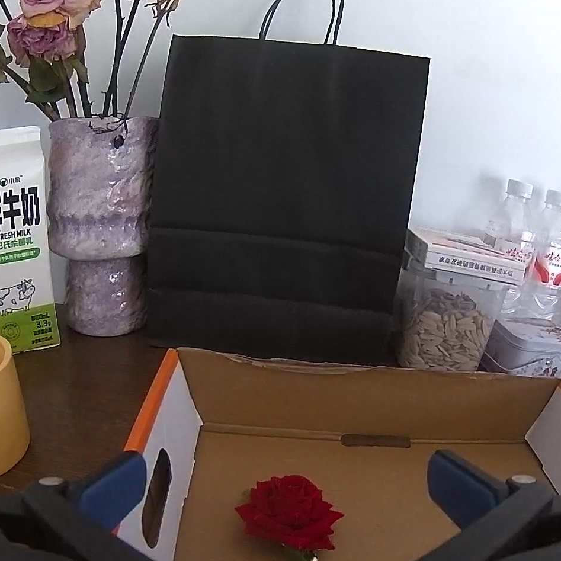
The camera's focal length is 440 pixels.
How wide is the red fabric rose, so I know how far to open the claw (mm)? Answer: About 55mm.
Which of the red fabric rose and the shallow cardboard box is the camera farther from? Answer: The shallow cardboard box is the more distant one.
